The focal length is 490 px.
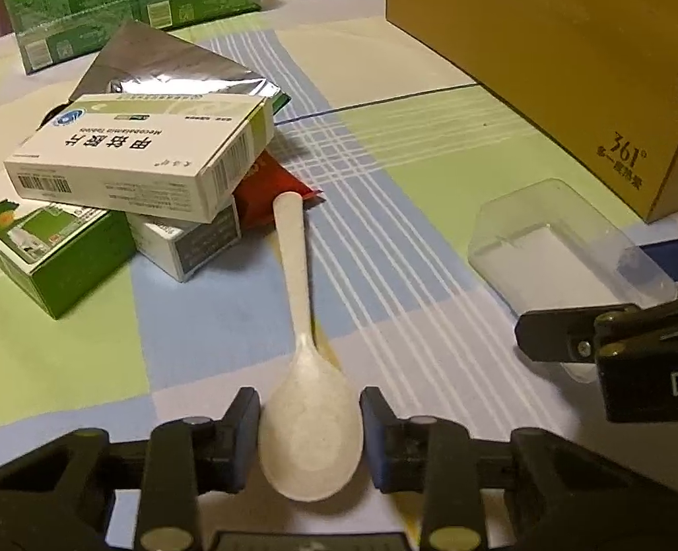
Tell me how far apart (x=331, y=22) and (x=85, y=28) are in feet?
0.801

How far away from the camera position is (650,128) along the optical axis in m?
0.213

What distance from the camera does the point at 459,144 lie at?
28.8 centimetres

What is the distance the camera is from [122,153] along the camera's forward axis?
0.188m

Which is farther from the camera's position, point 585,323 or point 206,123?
point 206,123

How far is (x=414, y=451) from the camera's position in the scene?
0.341 ft

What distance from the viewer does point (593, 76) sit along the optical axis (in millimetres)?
237

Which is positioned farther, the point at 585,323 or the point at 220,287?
the point at 220,287

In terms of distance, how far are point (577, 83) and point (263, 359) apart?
234mm

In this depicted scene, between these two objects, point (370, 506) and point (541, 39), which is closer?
point (370, 506)

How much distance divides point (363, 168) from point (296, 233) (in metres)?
0.073

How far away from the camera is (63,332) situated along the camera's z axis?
0.192 meters

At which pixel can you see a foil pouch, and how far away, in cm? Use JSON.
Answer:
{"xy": [168, 58], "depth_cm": 26.6}

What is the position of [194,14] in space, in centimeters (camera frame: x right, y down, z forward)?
(-14.4, -26.8, 43.8)

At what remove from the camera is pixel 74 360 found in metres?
0.182

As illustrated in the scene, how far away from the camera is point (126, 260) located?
0.221 m

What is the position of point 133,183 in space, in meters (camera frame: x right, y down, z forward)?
(-0.082, -0.038, 0.184)

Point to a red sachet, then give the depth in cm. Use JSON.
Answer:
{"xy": [274, 191], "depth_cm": 23.4}

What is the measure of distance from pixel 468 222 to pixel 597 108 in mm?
110
